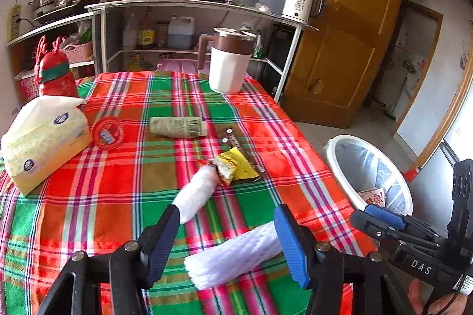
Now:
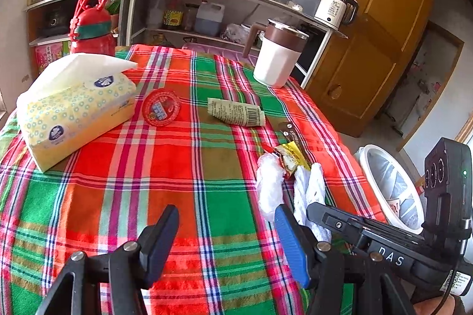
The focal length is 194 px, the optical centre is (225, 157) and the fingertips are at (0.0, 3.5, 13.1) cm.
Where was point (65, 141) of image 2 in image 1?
[37, 170]
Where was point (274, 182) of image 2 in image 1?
[196, 192]
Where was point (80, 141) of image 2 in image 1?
[49, 169]
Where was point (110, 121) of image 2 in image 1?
[70, 150]
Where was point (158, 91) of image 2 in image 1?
[102, 120]
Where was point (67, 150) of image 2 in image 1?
[40, 177]
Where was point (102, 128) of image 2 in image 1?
[65, 157]
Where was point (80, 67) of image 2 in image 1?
[42, 109]
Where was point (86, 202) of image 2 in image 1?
[54, 217]
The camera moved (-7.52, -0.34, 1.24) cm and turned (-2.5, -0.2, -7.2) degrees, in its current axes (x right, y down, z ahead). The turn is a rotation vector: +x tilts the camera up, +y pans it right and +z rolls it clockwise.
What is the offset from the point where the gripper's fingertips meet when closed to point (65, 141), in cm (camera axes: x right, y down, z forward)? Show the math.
In image 1: (37, 170)
Lens distortion: too large to triangulate
Depth ≈ 13.7 cm
Right of the camera ≈ -15.2 cm
Down from the camera ≈ -1.6 cm
Offset = (right, down, depth) - fingertips = (-15.2, -1.6, 13.7) - (0.0, 3.5, 13.1) = (-15.2, -5.1, 0.6) cm
Is that point where the fingertips would close? no
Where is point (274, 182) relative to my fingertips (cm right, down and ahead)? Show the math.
In image 1: (196, 192)
Lens distortion: small
Without the rotation = (196, 192) rotated by (2.5, 0.2, 7.2) degrees = (193, 179)
Parallax in x = 193 - 274 = -81 px
Pixels from centre = 193 - 225 = -32 px
Depth = (focal length × move right - pixels from centre × move ahead) / parallax = (194 × (-7.52) - (-32) × 1.24) / (-81) = (-1458.88 - (-39.68)) / (-81) = -1419.2 / (-81) = 17.5 cm
Right of the camera ≈ 4.5 cm
Down from the camera ≈ 2.4 cm
Offset = (right, down, depth) - fingertips = (4.5, 2.4, 17.5) - (0.0, 3.5, 13.1) = (4.5, -1.1, 4.4) cm
Is that point where the fingertips would close? no
